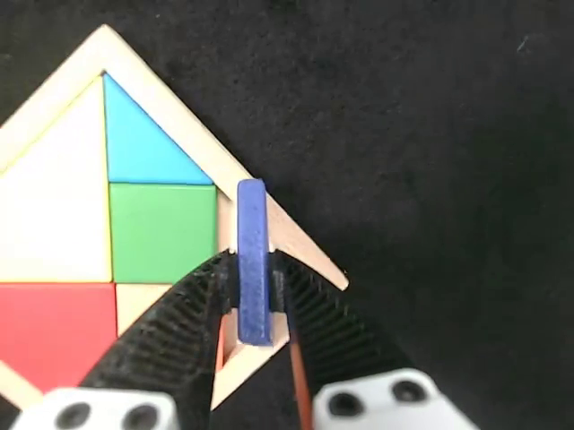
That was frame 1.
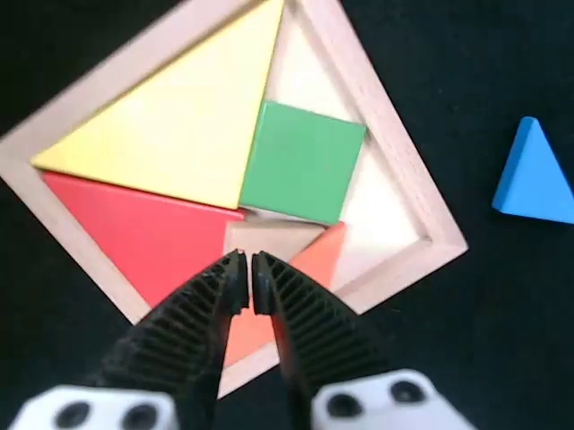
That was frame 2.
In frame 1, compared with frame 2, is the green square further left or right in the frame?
left
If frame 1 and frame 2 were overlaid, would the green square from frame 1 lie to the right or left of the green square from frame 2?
left
